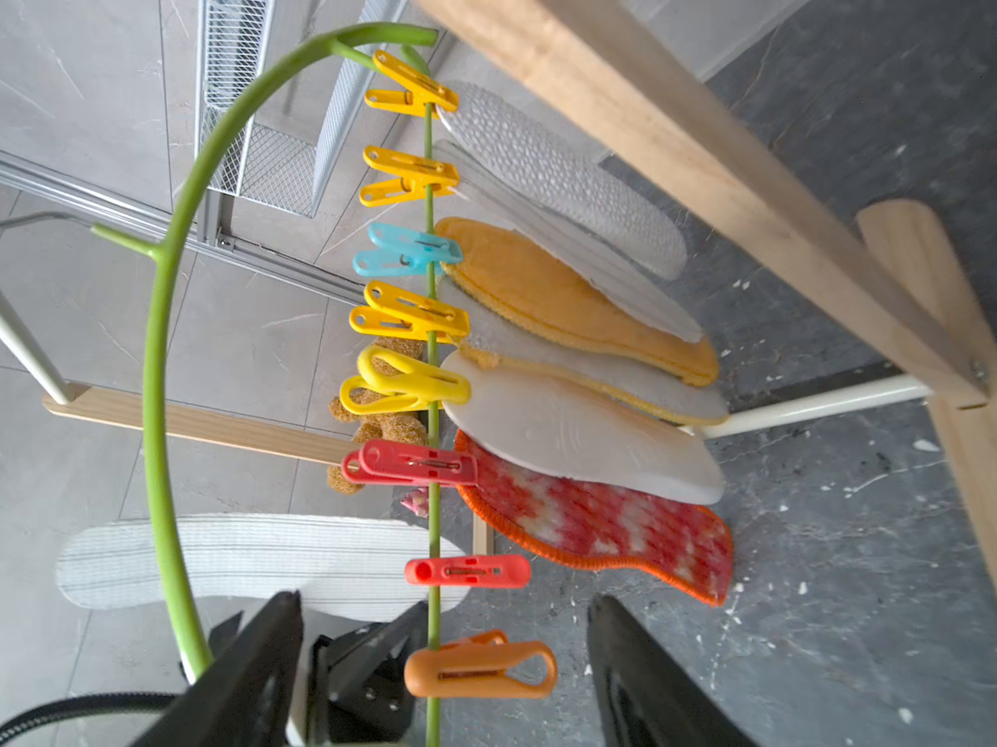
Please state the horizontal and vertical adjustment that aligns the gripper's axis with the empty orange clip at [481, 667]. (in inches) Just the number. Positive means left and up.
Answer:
[+0, -3]
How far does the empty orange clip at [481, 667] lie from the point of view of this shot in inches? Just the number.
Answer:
6
